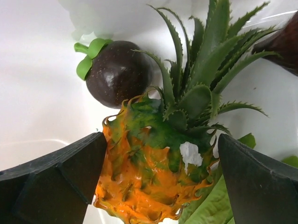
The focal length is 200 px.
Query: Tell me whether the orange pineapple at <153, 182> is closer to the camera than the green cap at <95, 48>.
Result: yep
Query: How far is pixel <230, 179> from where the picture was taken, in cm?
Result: 11.3 centimeters
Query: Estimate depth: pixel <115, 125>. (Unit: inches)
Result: 5.4 inches
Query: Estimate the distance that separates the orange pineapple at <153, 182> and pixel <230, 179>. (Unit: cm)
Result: 4.4 centimeters
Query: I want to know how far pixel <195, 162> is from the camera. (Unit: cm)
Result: 12.1 centimeters
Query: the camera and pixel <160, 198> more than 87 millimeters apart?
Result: yep
